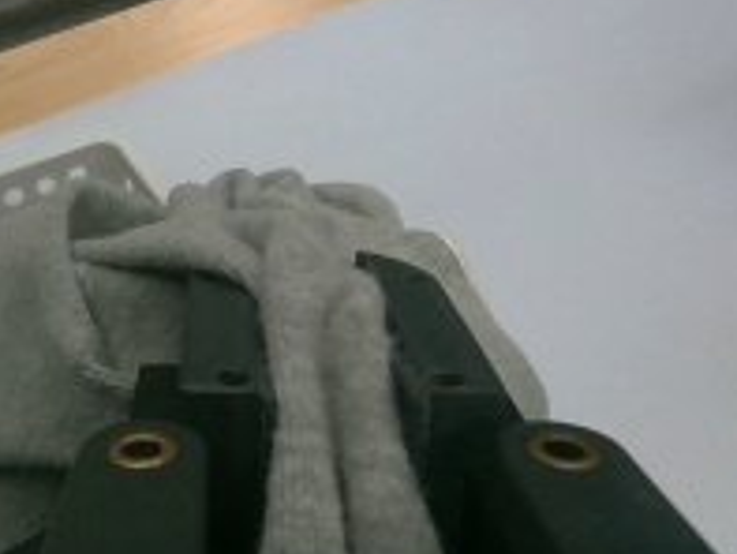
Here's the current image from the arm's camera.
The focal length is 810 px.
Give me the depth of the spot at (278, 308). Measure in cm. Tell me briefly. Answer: The camera is separated from the spot at (278, 308) by 9.6 centimeters.
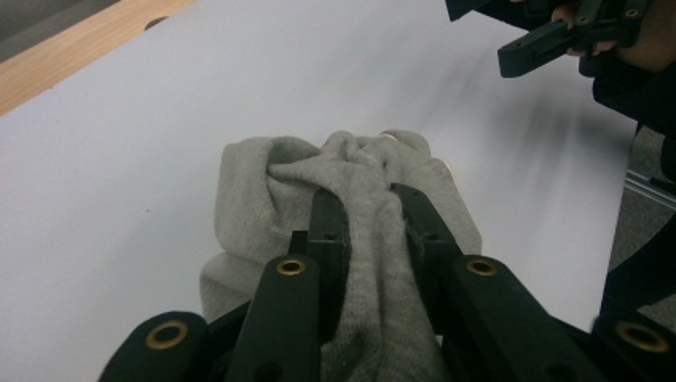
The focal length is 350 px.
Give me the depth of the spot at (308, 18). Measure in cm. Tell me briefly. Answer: The camera is separated from the spot at (308, 18) by 41.2 centimeters.
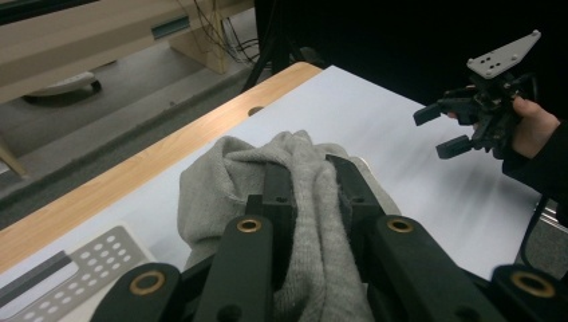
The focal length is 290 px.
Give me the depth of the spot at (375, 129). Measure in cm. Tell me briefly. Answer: The camera is separated from the spot at (375, 129) by 58.9 centimeters.
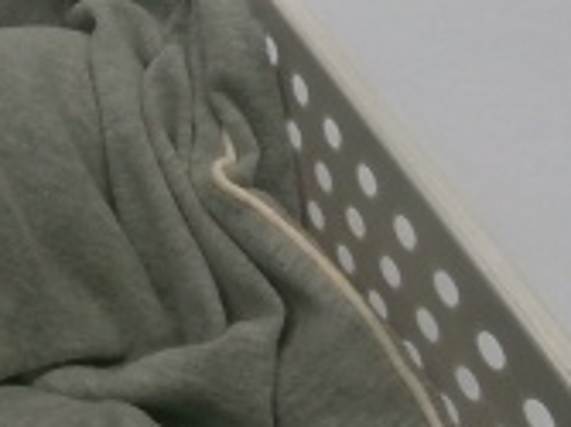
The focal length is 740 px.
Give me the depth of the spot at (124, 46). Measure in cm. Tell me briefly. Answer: The camera is separated from the spot at (124, 46) by 19.0 centimeters.
